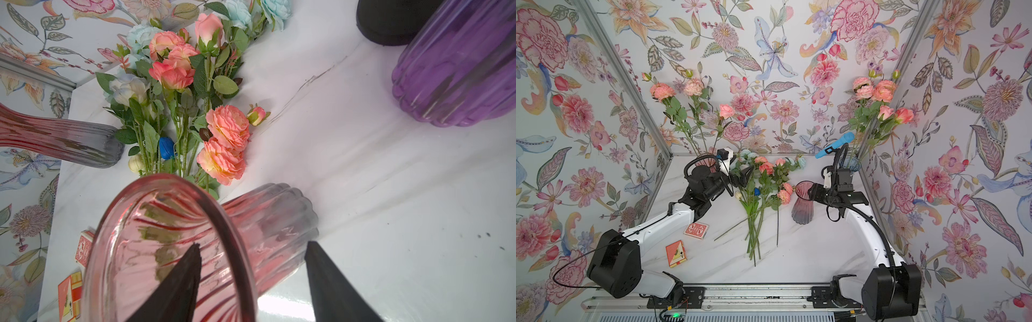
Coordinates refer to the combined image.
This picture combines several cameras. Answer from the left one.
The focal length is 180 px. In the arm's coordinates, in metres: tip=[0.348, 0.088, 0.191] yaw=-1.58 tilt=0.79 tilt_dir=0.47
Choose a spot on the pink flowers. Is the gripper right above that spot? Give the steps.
Pink flowers: pixel (227, 128)
Where the gripper would land: (306, 220)
Error right in the image ≈ -0.094 m
Error up in the image ≈ 0.120 m
Image right, in the arm's axes = (cos(yaw), sin(yaw)) = (cos(-1.58), sin(-1.58)) = (-0.009, -1.000)
Image up, in the arm's axes = (-sin(yaw), cos(yaw)) = (1.000, -0.009)
Move = error right × image right + error up × image up = -0.094 × (-0.009, -1.000) + 0.120 × (1.000, -0.009) = (0.121, 0.093) m
Target = tip + move = (0.348, 0.088) + (0.121, 0.093) = (0.469, 0.181) m
Distance to move = √(0.121² + 0.093²) = 0.153 m
Lined up (within 0.02 m)? 0.153 ≥ 0.02, so no
